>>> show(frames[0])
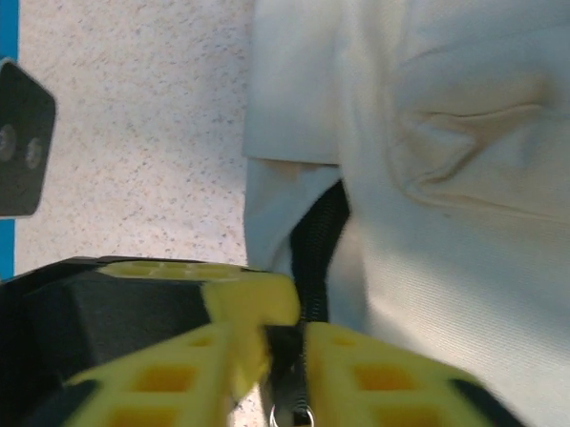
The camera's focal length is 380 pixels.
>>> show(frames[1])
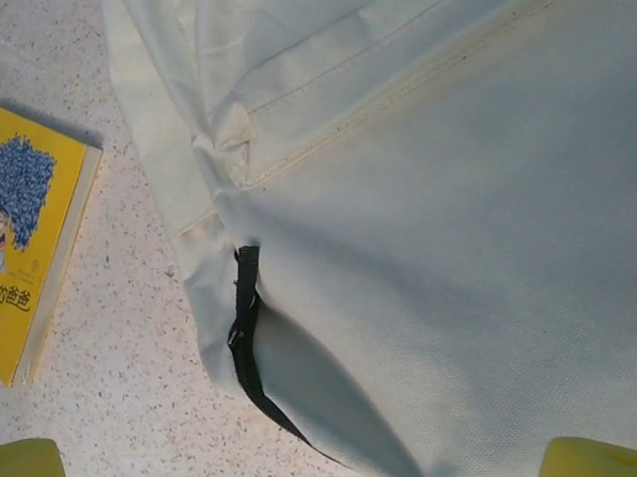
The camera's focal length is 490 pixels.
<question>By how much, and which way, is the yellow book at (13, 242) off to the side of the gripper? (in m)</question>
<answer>left: 0.240 m</answer>
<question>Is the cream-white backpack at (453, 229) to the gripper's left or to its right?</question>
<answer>right</answer>
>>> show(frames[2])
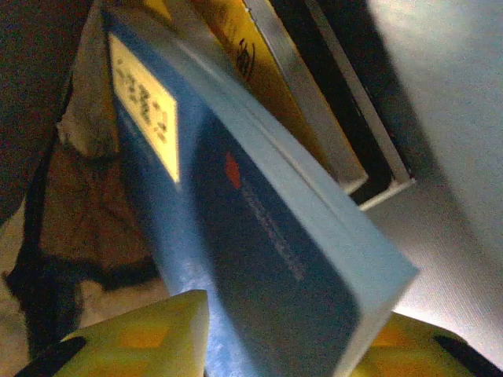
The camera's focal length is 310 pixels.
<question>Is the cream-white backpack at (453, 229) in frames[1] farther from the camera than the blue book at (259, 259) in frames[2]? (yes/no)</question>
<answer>yes</answer>
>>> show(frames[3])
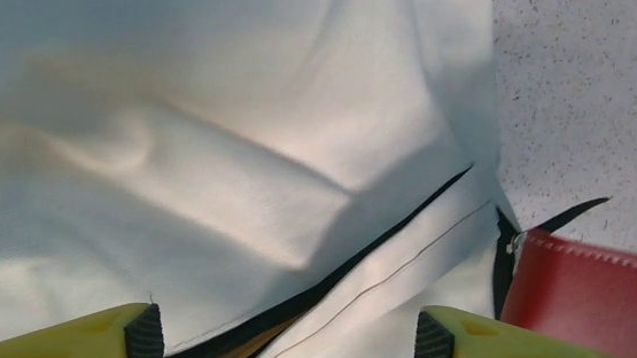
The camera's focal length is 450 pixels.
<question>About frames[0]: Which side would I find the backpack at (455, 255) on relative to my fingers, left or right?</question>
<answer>right</answer>
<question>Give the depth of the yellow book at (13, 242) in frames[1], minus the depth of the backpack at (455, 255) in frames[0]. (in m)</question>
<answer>0.229 m</answer>
